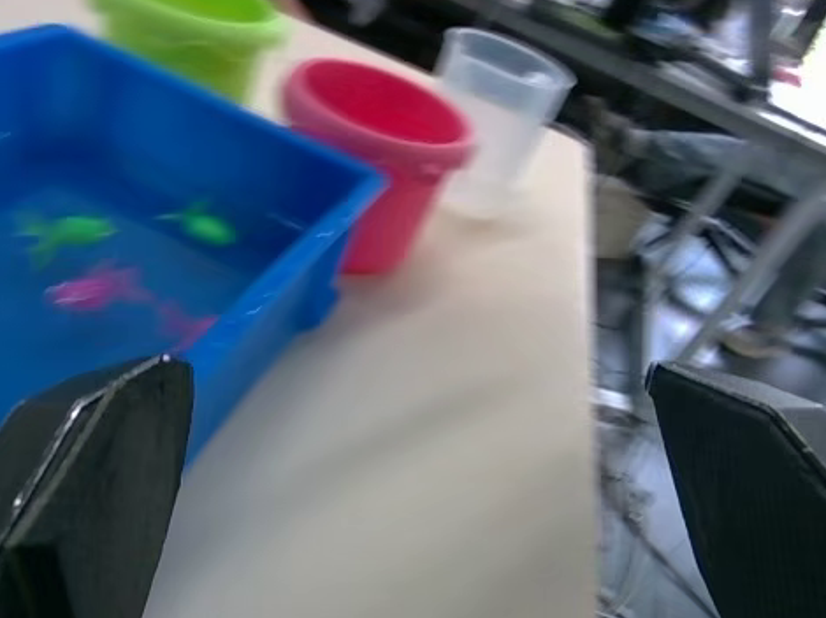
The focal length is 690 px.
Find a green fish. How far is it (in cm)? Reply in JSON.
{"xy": [202, 227], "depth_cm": 34.1}
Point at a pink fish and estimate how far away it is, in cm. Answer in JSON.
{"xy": [109, 285], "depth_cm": 28.5}
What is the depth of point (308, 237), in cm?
25.8
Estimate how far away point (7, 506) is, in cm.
5.6
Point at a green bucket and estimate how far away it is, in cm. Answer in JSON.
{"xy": [190, 18], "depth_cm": 35.9}
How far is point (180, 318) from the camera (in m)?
0.29
